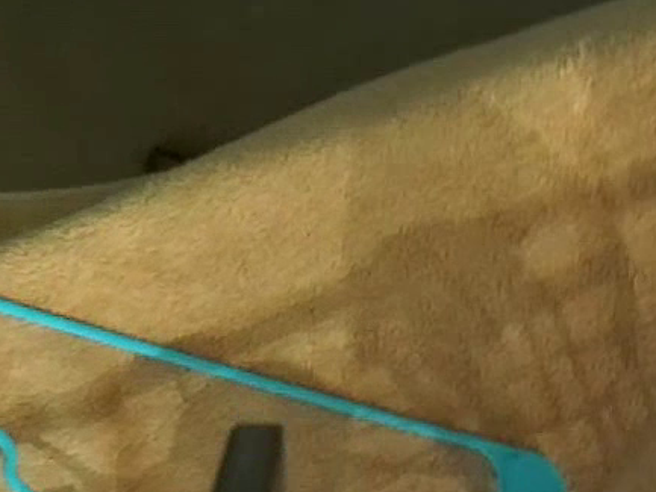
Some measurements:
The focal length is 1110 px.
Q: How far is the spot at pixel (518,38) from me, looking through this camera?
a: 2.6 in
b: 5.5 in
c: 24.9 in
d: 11.7 in
A: c: 24.9 in
Q: what depth is the spot at pixel (273,79) at
a: 34.7 in
b: 85.2 in
c: 54.4 in
A: c: 54.4 in
Q: how far apart the spot at pixel (641,77) and the spot at pixel (631,55)
a: 2.0 in
b: 0.5 in
c: 3.9 in
d: 1.0 in
A: b: 0.5 in
